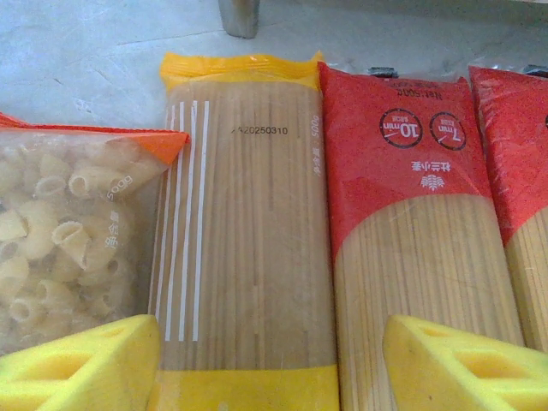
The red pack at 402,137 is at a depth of 0.16 meters.
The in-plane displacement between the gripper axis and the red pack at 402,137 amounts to 0.06 meters to the right and 0.03 meters up.
